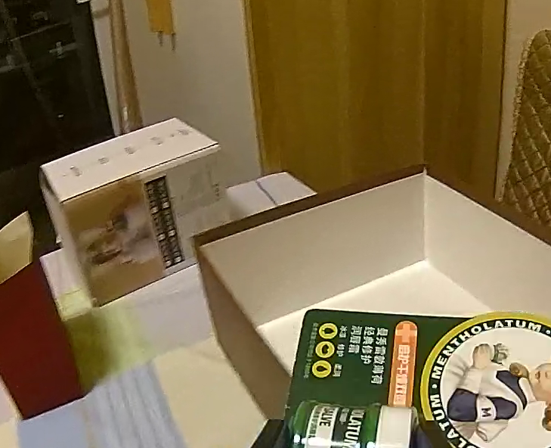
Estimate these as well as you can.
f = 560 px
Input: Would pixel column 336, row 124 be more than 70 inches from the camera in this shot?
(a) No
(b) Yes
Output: a
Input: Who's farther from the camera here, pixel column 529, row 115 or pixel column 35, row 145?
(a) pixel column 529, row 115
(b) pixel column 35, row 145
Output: b
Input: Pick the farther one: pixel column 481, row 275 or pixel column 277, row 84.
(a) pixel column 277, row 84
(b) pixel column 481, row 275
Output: a
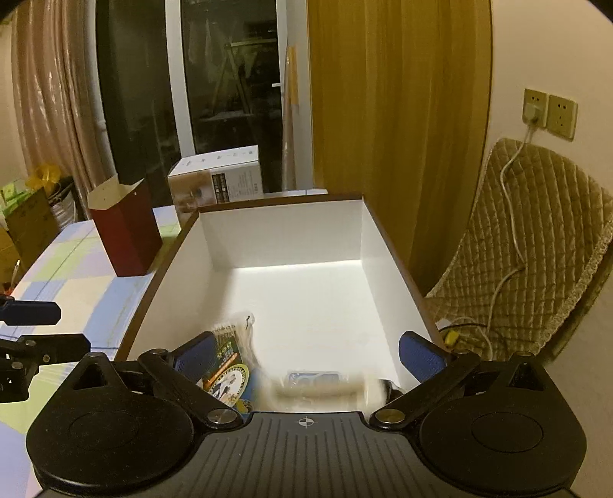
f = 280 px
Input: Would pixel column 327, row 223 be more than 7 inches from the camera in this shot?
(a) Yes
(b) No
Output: a
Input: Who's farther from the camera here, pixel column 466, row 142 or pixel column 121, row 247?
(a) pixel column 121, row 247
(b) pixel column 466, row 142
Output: b
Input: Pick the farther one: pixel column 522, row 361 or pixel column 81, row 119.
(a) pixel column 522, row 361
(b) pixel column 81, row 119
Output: b
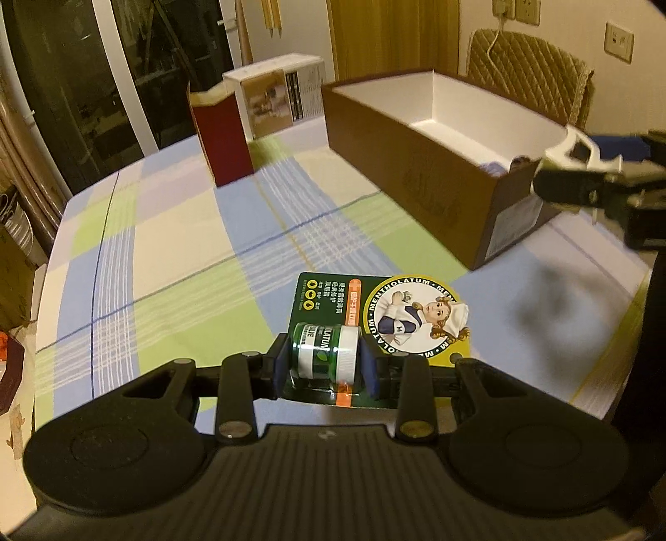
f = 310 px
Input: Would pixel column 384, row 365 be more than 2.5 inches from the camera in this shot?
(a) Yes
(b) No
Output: a
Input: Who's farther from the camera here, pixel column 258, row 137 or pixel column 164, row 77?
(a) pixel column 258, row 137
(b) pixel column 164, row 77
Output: b
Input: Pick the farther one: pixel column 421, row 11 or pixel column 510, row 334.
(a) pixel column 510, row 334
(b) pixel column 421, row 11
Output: b
